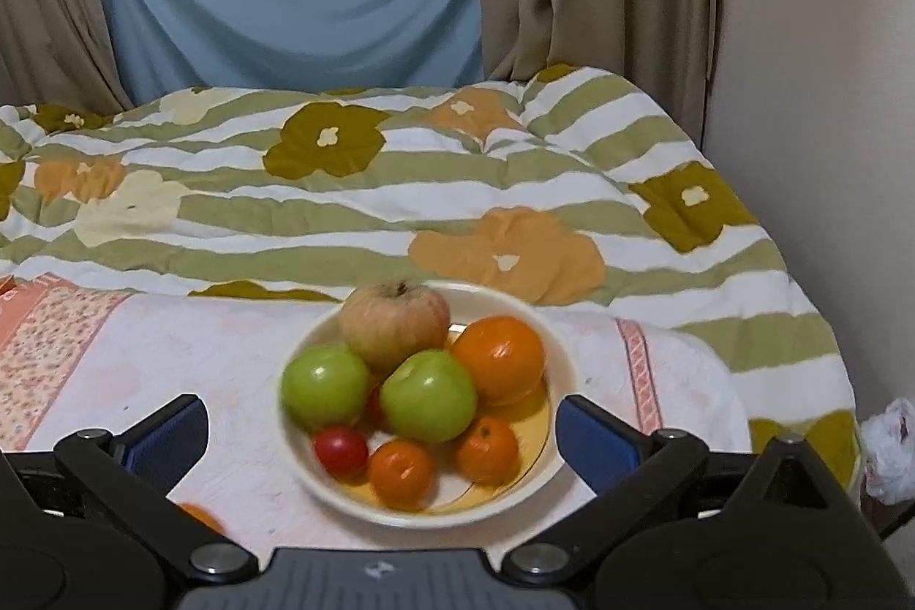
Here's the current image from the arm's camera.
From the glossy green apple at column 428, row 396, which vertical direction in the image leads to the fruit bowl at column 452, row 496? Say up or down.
Down
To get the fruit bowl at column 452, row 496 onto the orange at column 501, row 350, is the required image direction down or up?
Up
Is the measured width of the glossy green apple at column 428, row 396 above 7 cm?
Nope
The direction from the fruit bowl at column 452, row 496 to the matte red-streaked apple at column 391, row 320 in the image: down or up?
Up
